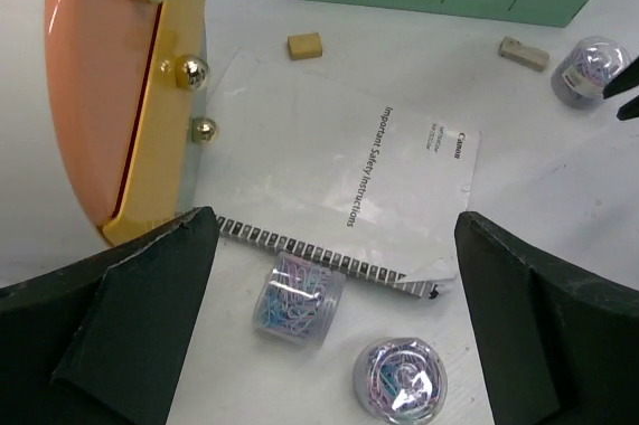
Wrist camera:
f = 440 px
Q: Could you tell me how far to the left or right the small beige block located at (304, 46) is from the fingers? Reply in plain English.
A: The left/right displacement of the small beige block located at (304, 46) relative to the tool tip is 4.2cm left.
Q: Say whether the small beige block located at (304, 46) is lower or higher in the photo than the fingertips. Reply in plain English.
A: The small beige block located at (304, 46) is higher in the photo.
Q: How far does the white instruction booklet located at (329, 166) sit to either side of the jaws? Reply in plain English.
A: The lateral shift required before the jaws line up with the white instruction booklet located at (329, 166) is 1.4cm left.
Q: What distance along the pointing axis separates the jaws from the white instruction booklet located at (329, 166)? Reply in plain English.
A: The along-axis distance from the fingertips to the white instruction booklet located at (329, 166) works out to 17.4cm.
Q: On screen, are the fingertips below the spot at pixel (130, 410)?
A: No.
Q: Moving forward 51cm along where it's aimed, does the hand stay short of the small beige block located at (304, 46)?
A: No
